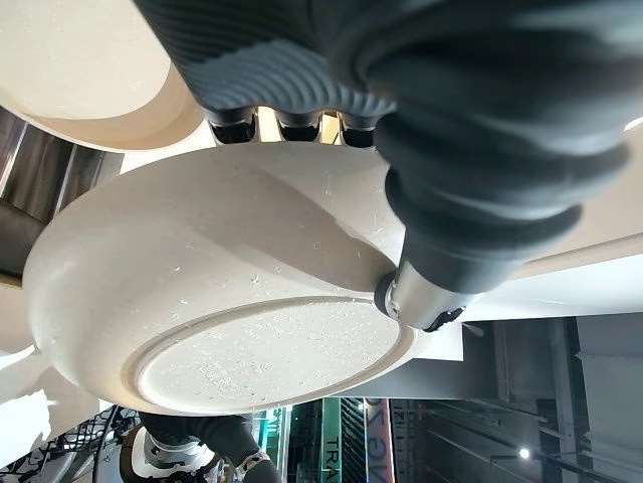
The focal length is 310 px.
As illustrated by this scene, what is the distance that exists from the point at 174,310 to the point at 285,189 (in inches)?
2.19

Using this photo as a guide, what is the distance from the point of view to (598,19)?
36 mm

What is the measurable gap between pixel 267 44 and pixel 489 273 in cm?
6.7

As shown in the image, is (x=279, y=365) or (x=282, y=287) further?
(x=279, y=365)

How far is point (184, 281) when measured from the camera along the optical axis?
10.0 cm

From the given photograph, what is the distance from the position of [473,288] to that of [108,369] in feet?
0.438

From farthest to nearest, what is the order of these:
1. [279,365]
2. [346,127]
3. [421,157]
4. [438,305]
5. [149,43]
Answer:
1. [149,43]
2. [279,365]
3. [346,127]
4. [438,305]
5. [421,157]

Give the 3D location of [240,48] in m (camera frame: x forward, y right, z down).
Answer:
(0.065, -0.018, -0.043)

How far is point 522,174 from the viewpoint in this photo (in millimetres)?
50

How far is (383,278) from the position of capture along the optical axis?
0.121 meters

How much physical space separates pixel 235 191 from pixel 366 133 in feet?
0.188

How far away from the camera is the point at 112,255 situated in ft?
0.325

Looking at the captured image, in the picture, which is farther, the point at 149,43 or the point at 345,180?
the point at 149,43

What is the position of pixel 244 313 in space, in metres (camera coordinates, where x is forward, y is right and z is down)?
(0.120, -0.032, 0.020)

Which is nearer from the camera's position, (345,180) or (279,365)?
(345,180)

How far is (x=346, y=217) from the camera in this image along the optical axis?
0.110 metres

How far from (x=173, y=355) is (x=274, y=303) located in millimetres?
57

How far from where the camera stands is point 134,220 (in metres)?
0.099

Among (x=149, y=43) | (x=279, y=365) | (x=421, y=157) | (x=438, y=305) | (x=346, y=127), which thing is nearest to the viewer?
(x=421, y=157)

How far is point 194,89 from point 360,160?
0.055 meters

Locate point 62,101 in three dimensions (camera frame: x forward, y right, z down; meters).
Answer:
(0.235, -0.199, -0.119)

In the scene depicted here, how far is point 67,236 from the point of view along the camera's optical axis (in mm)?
103

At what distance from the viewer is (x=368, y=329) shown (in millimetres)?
166
